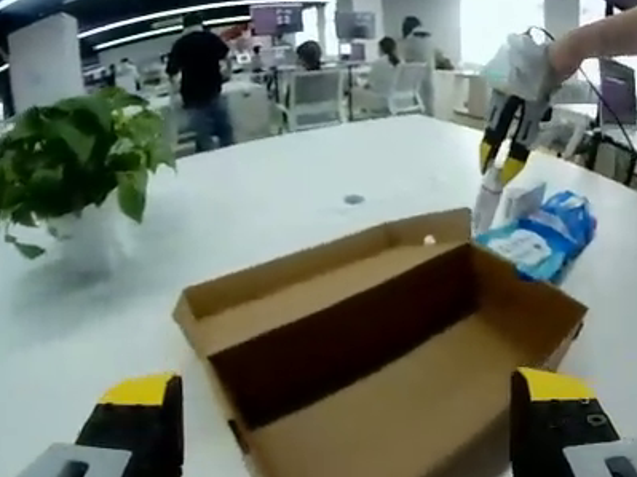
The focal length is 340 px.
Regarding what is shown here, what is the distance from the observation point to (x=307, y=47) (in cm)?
226.0

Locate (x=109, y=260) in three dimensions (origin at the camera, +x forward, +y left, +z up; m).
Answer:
(0.485, 0.351, -0.039)

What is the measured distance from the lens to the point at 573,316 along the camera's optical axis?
0.775 feet

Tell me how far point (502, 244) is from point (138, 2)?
21.730 feet

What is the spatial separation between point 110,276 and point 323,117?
8.047 ft

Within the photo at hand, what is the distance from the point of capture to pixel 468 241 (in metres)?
0.337

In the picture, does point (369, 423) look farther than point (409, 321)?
No

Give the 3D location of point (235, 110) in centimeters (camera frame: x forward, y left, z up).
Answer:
(285.9, 77.3, 115.1)

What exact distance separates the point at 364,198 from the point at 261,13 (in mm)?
3081

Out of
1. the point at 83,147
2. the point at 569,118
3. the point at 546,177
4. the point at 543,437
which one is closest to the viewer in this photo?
the point at 543,437

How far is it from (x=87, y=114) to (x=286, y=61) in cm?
327.0

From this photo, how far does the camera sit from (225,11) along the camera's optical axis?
518.1 centimetres

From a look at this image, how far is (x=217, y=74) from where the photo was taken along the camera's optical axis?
8.065ft

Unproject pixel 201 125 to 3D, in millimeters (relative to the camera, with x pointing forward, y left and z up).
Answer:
(2609, 994, 939)

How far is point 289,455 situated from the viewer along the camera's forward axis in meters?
0.240

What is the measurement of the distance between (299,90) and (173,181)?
6.242ft

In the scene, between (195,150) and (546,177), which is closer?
(546,177)

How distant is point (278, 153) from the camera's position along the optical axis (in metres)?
0.931

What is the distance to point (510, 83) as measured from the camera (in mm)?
301

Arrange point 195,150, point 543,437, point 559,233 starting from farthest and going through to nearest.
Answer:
point 195,150, point 559,233, point 543,437

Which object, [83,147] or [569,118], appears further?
[569,118]

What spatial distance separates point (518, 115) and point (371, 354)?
1.299 ft

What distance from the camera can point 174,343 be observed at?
1.179 ft
